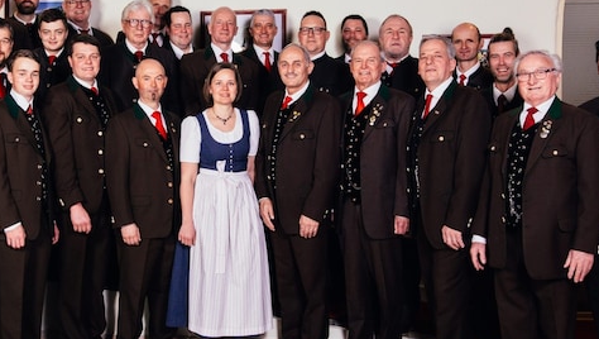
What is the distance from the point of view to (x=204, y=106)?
187 inches

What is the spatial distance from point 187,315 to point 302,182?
3.12 ft

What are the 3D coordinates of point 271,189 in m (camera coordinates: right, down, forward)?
(-0.15, 0.10, 4.13)

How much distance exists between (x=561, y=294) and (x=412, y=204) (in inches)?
33.2

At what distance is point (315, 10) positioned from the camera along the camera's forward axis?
18.4 feet

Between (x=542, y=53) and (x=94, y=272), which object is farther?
(x=94, y=272)

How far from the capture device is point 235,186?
4073mm

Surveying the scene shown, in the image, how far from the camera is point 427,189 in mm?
3691

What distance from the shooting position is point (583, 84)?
7056 millimetres

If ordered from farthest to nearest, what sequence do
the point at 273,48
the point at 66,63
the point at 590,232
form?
the point at 273,48 → the point at 66,63 → the point at 590,232

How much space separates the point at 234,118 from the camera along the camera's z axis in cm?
415

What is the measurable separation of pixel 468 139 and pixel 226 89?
48.8 inches

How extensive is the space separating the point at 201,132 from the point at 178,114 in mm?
873

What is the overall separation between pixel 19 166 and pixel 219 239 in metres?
1.04

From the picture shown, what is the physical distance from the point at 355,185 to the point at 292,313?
0.81 m

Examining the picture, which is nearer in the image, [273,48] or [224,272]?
[224,272]

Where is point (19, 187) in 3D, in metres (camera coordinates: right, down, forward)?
(-1.31, 0.09, 3.70)

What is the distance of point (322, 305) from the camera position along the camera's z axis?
13.5ft

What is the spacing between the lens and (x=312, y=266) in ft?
13.4

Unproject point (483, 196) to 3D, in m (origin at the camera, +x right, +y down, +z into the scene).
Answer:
(0.81, 0.12, 3.49)

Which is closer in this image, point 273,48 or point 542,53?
point 542,53

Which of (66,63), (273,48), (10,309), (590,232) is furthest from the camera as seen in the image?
(273,48)

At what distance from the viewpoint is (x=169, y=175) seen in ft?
13.3
